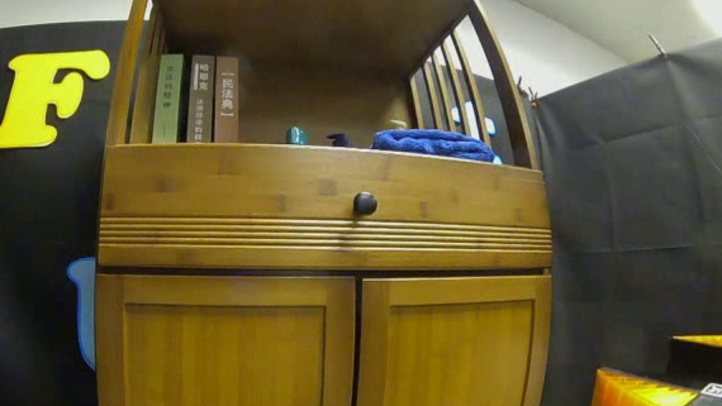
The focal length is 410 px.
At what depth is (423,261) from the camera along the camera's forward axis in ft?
1.477

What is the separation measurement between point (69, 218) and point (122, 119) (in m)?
0.437

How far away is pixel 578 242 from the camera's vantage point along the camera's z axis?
122.0 cm

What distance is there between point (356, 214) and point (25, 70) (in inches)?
36.63

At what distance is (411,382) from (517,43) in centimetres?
171.4

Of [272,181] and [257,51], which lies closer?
[272,181]

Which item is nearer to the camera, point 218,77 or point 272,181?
point 272,181

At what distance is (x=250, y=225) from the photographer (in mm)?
403

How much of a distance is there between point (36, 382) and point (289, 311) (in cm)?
68.4

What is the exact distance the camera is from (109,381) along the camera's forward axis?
315 mm

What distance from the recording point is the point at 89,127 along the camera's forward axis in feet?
2.452

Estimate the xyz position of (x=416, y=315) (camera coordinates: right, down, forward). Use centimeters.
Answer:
(6.7, 14.0, 44.2)

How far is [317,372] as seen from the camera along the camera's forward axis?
15.58 inches

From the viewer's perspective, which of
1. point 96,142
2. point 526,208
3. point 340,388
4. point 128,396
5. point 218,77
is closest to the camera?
point 128,396

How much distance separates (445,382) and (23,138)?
985 millimetres

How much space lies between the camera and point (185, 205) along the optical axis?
38.8cm

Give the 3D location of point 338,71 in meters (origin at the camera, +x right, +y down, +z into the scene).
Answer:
(-0.034, -0.358, 0.931)

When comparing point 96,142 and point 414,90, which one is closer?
point 96,142

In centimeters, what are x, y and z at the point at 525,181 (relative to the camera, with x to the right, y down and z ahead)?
(22.8, -3.9, 52.6)

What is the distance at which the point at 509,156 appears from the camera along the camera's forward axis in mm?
1230

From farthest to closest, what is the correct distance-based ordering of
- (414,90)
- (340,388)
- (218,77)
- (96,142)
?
(414,90) → (96,142) → (218,77) → (340,388)

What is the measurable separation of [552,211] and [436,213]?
105.2cm

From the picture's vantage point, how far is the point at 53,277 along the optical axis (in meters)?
0.641
